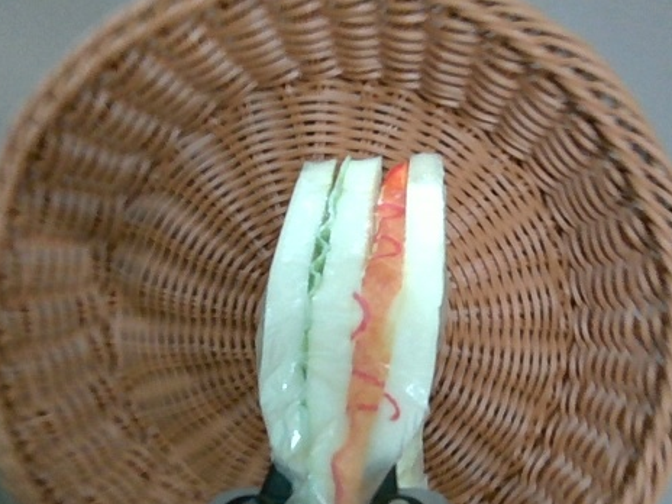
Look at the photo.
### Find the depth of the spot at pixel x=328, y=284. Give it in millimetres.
153 millimetres

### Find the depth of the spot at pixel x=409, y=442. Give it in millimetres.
138 millimetres

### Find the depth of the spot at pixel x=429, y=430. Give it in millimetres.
257 millimetres

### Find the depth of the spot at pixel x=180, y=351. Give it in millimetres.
268 millimetres

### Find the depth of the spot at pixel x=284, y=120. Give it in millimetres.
256 millimetres

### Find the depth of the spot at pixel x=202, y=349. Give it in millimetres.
268 millimetres

